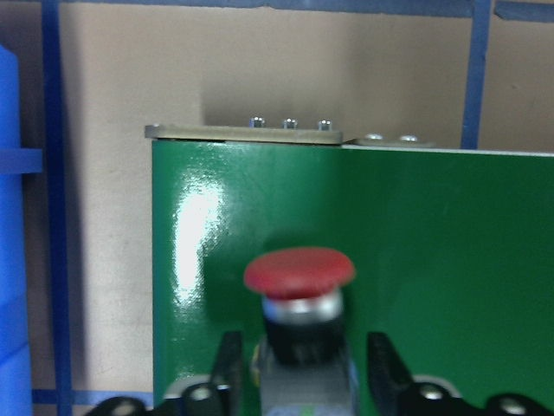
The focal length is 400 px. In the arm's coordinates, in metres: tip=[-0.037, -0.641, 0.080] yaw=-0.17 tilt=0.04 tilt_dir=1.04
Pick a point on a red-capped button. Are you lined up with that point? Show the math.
Red-capped button: at (303, 272)
Spot straight below the gripper: (310, 353)
Gap right in the picture ≈ -0.004 m
Gap up in the picture ≈ 0.039 m
Picture right, in the arm's axes = (cos(yaw), sin(yaw)) = (cos(-0.17), sin(-0.17)) = (0.986, -0.169)
Picture up, in the arm's axes = (-sin(yaw), cos(yaw)) = (0.169, 0.986)
Move = gap right × picture right + gap up × picture up = -0.004 × (0.986, -0.169) + 0.039 × (0.169, 0.986) = (0.003, 0.039) m
Goal = tip + move = (-0.037, -0.641) + (0.003, 0.039) = (-0.034, -0.602) m
Distance to move = √(0.003² + 0.039²) = 0.039 m
Lined up (within 0.02 m)? 0.039 ≥ 0.02, so no
